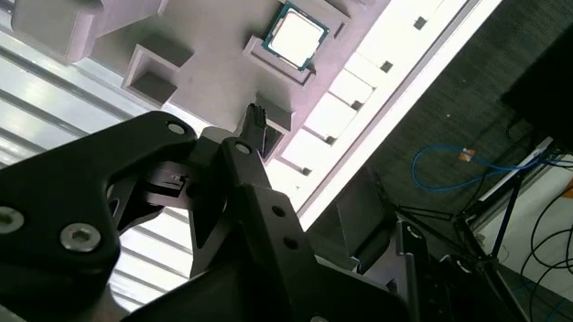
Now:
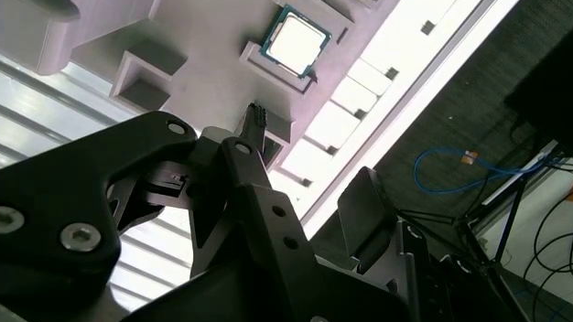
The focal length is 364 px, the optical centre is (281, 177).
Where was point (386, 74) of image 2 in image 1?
[381, 67]
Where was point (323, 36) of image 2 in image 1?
[321, 30]
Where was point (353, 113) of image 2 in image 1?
[350, 105]
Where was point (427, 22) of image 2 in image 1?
[420, 18]
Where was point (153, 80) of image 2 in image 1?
[161, 73]
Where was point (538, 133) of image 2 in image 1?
[535, 130]
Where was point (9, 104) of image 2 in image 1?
[24, 96]
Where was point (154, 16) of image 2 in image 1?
[163, 11]
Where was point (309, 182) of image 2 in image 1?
[309, 171]
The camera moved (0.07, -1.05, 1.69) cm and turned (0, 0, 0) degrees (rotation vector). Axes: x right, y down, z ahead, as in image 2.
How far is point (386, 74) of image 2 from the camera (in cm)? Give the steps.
Same point in image 1: (381, 67)
Lens distortion: small
Without the rotation = (381, 67) rotated by (0, 0, 0) degrees = (381, 67)
Disparity in y = 67 − 74 = -7 px, too small to triangulate
Depth ≈ 28.2 cm
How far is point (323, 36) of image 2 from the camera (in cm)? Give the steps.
Same point in image 1: (321, 30)
Lens distortion: small
Without the rotation = (321, 30) rotated by (0, 0, 0) degrees = (321, 30)
Disparity in y = 30 − 36 = -6 px, too small to triangulate
Depth ≈ 24.9 cm
